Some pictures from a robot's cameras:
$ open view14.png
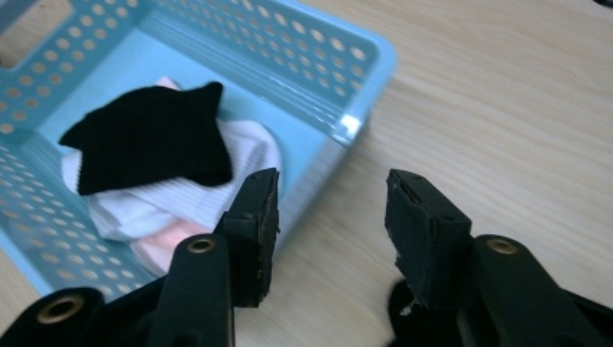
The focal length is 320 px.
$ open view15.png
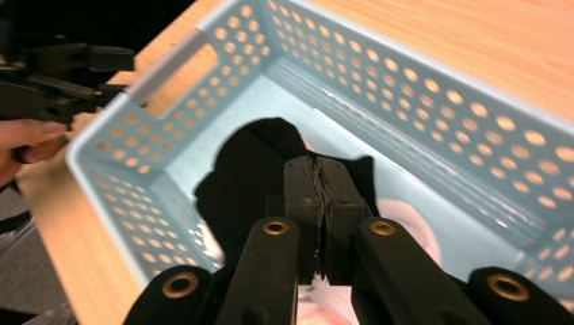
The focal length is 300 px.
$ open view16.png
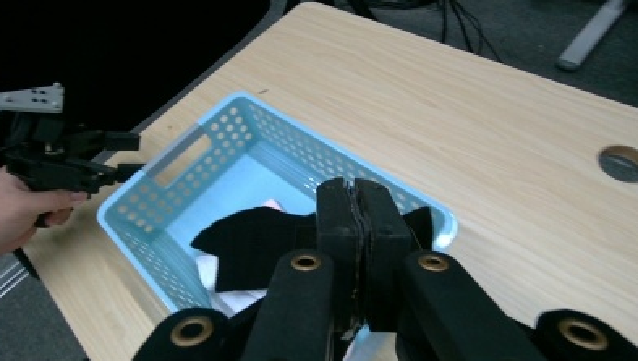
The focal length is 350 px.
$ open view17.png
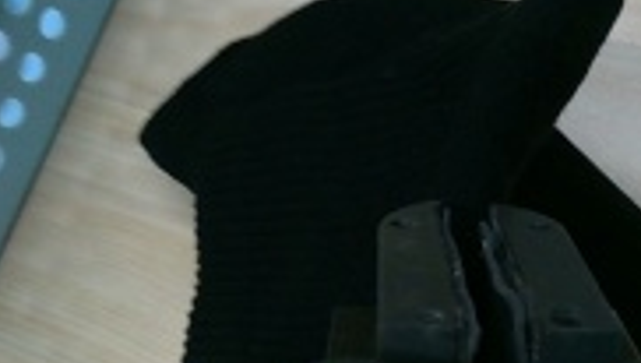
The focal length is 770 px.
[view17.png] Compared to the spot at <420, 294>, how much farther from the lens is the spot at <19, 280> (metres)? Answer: 0.164 meters
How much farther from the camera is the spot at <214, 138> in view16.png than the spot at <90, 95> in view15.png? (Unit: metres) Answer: 0.177 meters
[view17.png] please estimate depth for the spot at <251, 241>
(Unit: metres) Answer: 0.205 meters
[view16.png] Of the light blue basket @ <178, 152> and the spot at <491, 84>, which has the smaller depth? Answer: The light blue basket @ <178, 152>
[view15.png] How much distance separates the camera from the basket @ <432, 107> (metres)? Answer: 0.193 meters
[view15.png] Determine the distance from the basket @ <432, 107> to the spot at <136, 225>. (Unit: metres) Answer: 0.217 meters
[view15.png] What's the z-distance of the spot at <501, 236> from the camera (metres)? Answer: 0.196 meters
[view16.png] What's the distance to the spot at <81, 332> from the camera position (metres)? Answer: 0.375 meters
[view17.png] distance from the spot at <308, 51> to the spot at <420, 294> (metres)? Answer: 0.146 meters
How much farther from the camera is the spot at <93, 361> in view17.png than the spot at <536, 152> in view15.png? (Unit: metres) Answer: 0.073 meters
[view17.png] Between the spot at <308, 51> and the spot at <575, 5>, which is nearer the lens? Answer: The spot at <575, 5>
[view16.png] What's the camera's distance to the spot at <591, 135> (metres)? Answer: 0.398 meters
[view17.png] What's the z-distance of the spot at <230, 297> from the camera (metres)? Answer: 0.204 meters
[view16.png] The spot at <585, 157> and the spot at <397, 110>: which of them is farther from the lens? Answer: The spot at <397, 110>
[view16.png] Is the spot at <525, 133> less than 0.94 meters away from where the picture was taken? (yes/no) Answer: Yes
